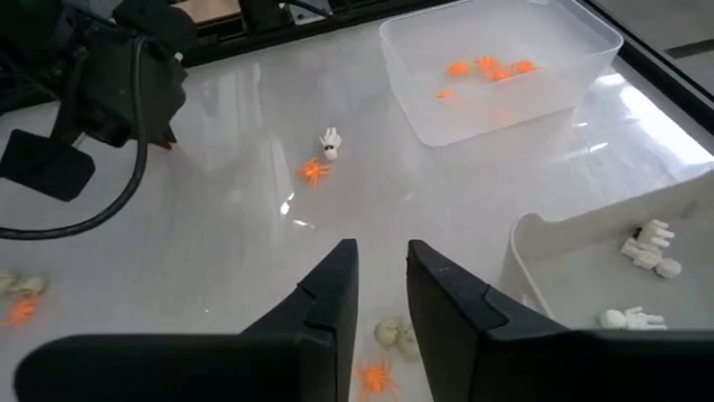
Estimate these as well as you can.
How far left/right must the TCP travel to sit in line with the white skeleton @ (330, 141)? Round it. Left: 3 centimetres.
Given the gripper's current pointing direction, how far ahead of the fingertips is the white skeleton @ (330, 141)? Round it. About 25 centimetres.
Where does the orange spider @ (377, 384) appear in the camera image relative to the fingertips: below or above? Below.
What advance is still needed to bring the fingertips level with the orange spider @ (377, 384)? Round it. About 8 centimetres.
